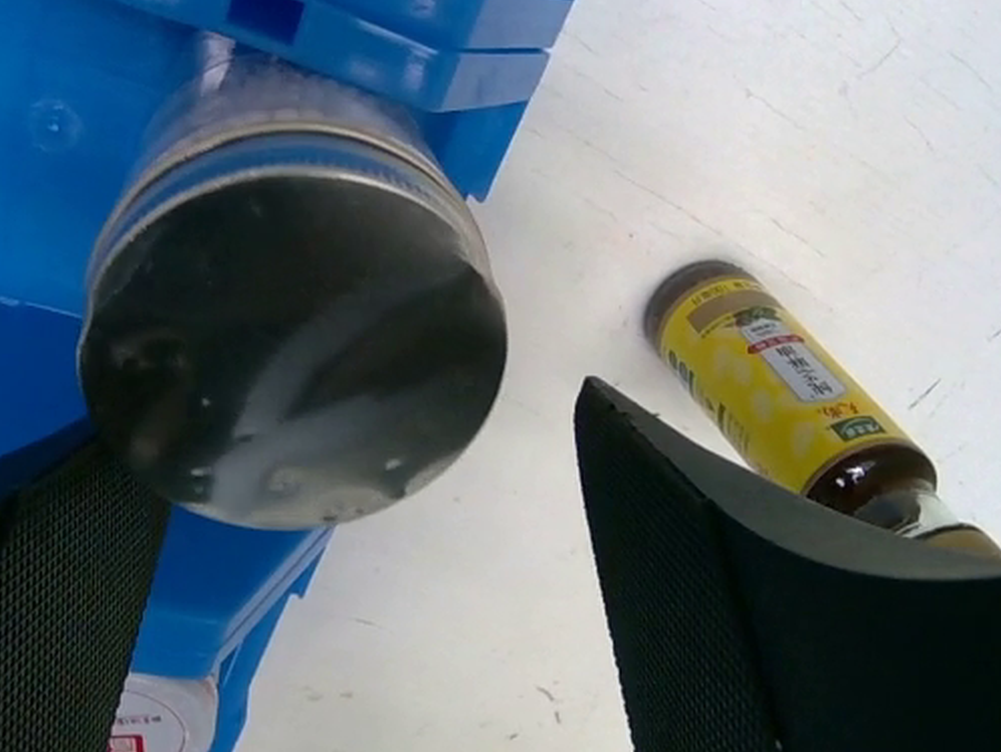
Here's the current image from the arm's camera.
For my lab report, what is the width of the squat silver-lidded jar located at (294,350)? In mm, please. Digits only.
57

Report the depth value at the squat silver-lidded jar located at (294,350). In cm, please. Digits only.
9.9

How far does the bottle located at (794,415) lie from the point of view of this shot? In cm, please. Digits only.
21.7

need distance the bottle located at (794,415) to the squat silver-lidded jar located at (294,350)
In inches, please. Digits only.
6.7

